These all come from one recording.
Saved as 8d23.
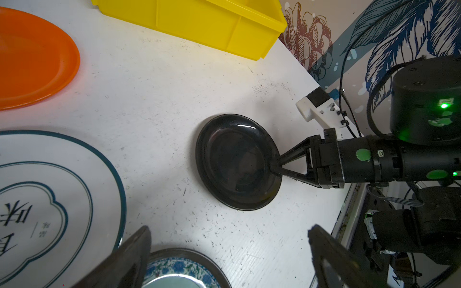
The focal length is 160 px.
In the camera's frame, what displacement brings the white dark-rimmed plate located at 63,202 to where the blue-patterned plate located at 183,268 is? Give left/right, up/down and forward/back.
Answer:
11.8 cm right, 7.3 cm down, 1.4 cm forward
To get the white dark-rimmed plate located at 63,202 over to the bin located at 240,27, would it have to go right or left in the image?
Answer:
right
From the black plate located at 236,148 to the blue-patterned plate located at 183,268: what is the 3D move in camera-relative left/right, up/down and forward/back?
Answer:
6.2 cm left, 11.9 cm down, 9.8 cm back
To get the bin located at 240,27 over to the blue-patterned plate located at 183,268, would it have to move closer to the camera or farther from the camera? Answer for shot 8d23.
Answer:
closer
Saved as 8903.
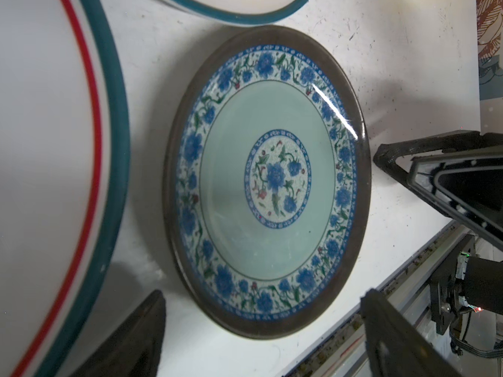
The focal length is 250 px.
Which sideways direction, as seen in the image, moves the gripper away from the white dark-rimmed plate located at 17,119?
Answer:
right
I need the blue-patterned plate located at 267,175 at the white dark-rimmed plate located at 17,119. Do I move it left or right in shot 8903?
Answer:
left
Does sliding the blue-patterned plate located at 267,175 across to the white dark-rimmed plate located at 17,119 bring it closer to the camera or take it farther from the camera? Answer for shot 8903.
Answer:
closer
